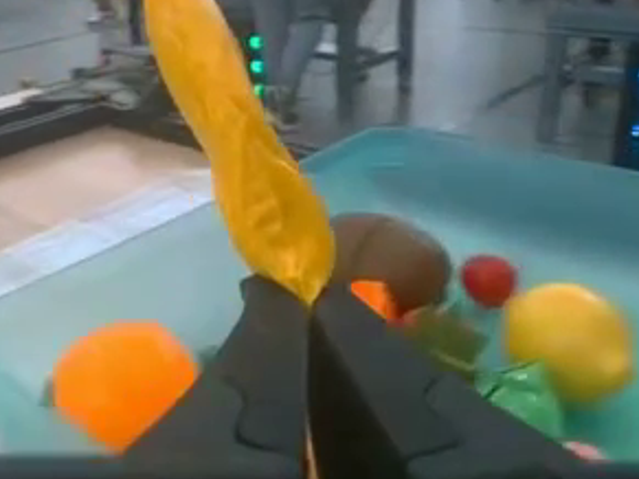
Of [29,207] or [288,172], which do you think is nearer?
[288,172]

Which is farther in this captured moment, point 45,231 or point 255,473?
point 45,231

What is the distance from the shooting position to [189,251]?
0.287m

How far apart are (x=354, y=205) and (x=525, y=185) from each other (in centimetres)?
8.4

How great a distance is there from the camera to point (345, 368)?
0.253 ft

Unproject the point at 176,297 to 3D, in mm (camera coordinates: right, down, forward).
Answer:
(-58, 23, 283)

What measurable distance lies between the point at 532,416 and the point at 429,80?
370.2 centimetres

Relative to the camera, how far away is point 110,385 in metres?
0.221

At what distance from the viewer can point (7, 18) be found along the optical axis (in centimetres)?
494.5

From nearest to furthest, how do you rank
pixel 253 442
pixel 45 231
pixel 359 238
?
pixel 253 442 < pixel 359 238 < pixel 45 231

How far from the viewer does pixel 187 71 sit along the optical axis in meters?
0.114

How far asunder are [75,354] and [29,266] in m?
0.175

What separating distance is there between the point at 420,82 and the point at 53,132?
10.990 feet

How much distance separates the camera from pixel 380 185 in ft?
1.282

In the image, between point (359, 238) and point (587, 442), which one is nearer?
point (587, 442)

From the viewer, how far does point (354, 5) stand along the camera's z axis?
3.215 m

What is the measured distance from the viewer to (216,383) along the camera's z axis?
7.1 centimetres

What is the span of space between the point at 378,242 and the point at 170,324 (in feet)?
0.311

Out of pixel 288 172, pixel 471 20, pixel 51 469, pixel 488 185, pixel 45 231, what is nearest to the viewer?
pixel 51 469

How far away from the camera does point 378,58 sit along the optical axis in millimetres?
3600

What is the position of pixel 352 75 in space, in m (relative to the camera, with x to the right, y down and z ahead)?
(0.147, -0.779, 3.387)

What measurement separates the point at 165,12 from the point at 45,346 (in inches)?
6.24

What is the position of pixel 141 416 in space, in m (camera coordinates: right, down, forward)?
(-0.056, 0.055, 0.220)
